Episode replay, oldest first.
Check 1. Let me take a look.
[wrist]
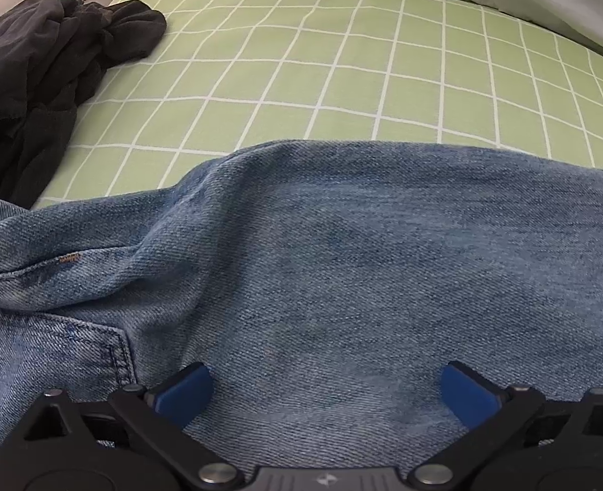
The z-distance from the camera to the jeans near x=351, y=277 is 153mm.
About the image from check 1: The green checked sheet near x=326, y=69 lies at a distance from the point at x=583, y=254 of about 201mm.
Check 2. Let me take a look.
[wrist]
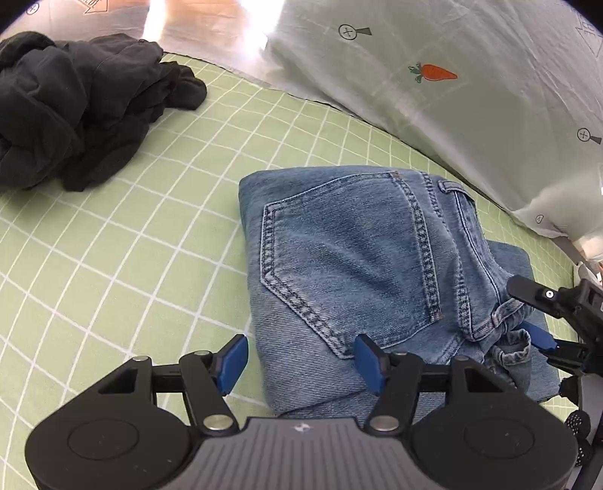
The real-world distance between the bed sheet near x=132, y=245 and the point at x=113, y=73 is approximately 169mm.
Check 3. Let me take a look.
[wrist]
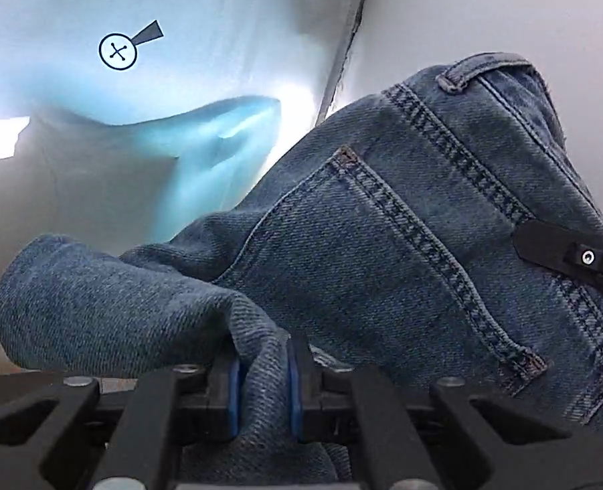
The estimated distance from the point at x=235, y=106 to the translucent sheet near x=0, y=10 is 233mm.
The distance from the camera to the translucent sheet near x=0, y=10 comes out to 253mm.
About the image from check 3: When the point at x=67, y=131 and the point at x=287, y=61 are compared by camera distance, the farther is the point at x=287, y=61.
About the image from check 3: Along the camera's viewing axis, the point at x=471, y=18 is 402mm out.
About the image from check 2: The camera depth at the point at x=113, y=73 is 171mm.
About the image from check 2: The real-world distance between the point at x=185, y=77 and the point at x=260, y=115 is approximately 136mm.
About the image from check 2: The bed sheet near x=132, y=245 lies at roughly 212mm from the camera.
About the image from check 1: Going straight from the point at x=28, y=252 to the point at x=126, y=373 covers 67mm.
